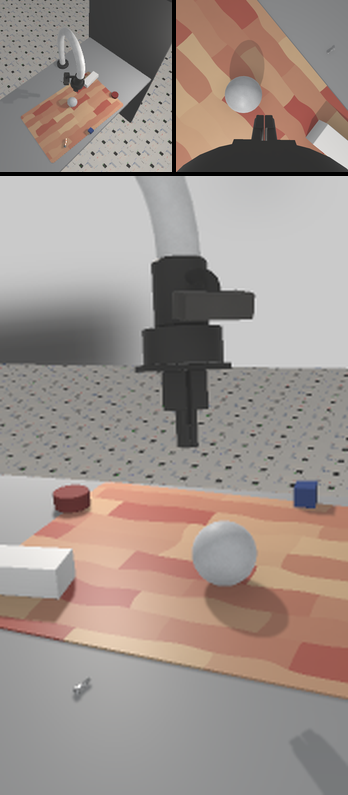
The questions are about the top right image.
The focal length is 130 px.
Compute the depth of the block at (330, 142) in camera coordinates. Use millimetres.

253 mm

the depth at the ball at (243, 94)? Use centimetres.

20.4 cm

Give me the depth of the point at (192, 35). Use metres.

0.261 m

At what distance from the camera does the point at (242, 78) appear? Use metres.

0.218 m

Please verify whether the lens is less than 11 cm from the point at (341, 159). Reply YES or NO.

NO

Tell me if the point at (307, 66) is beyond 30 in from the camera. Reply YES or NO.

NO

